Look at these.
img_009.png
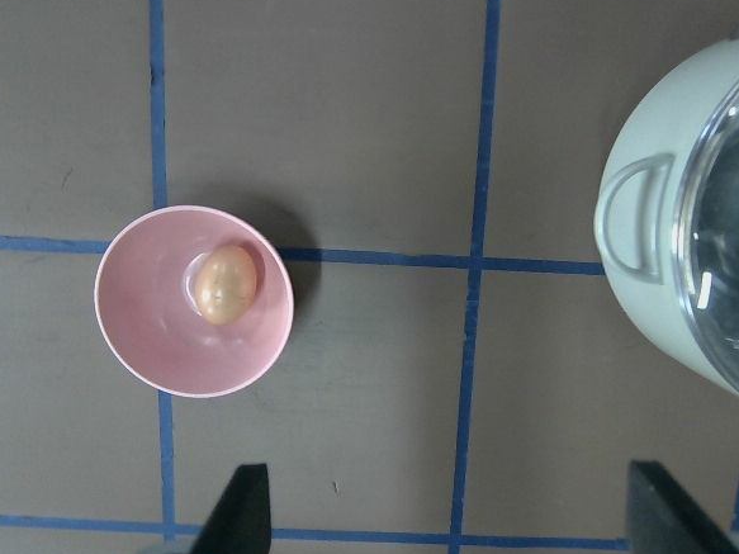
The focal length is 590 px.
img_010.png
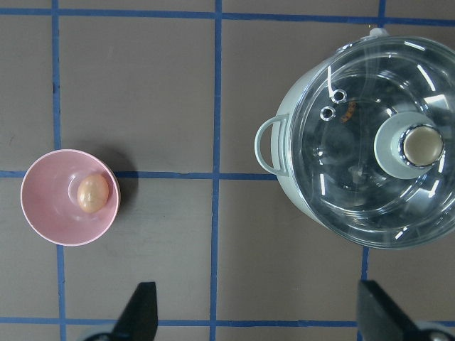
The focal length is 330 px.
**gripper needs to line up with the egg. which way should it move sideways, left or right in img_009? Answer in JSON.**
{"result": "left"}

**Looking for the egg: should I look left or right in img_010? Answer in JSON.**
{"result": "left"}

